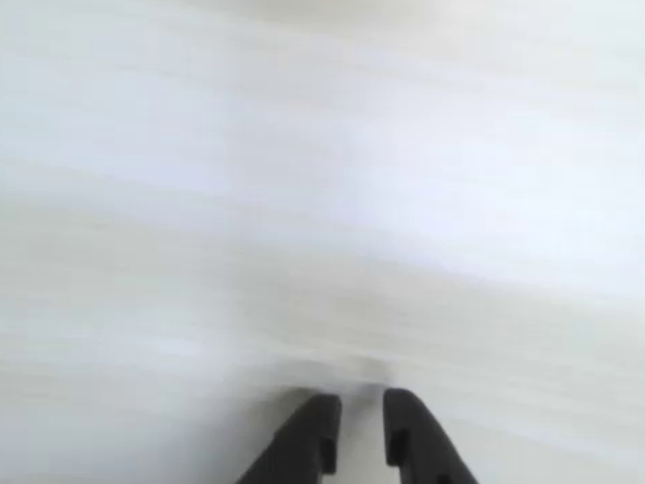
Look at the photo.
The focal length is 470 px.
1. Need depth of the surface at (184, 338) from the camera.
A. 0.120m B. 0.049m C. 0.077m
A. 0.120m
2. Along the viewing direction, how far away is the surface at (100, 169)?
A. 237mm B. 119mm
B. 119mm
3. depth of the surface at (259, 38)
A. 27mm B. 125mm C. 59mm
B. 125mm
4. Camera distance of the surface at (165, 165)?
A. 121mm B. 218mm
A. 121mm
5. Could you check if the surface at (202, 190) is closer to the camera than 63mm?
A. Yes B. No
B. No
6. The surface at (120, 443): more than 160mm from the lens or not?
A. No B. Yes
A. No
